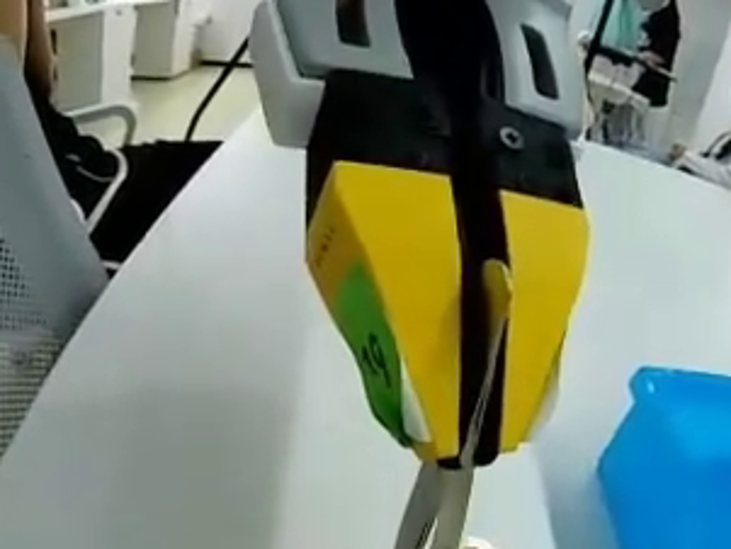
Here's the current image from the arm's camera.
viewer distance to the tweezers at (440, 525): 8.6 cm
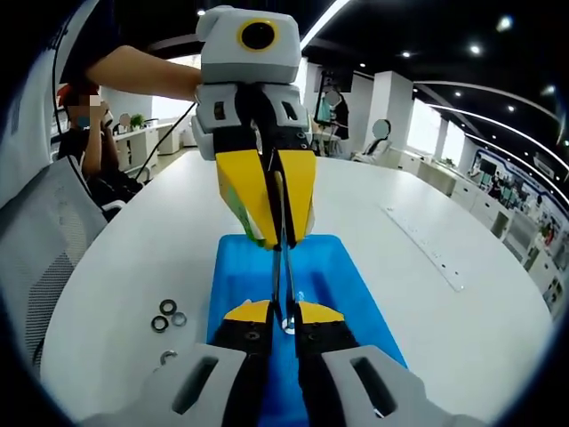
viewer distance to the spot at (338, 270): 18.0 cm
